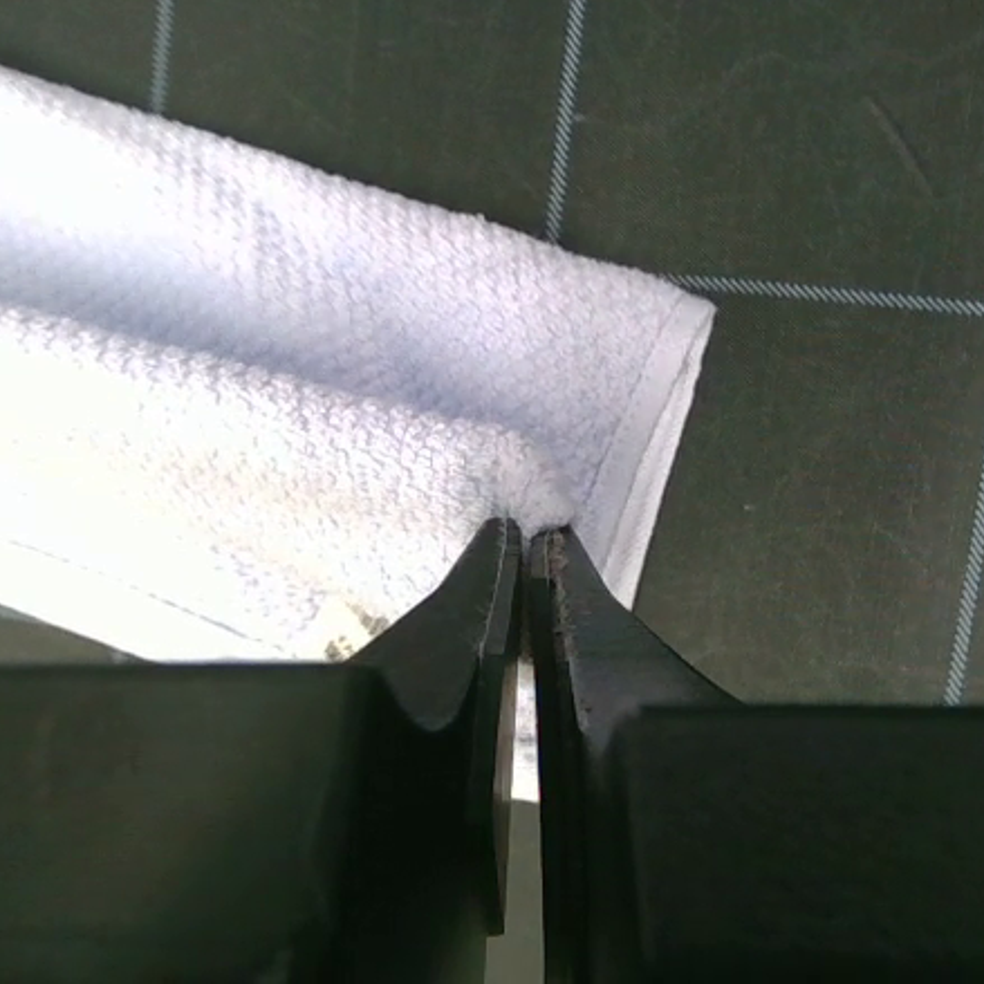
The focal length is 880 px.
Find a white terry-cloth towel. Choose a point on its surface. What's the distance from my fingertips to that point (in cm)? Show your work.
Where the fingertips would meet: pixel (524, 551), depth ≈ 14.9 cm
White terry-cloth towel: pixel (187, 395), depth ≈ 16.1 cm
Forward = object depth − fingertip depth = 16.1 − 14.9 = 1.2 cm
Right of the fingertips ≈ -6.2 cm
Down from the fingertips ≈ -2.7 cm
Distance = √(forward² + right² + down²) = √(1.2² + (-6.2)² + (-2.7)²) = 6.9 cm
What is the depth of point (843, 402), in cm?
19.8
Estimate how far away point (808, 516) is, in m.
0.201
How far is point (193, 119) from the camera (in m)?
0.227
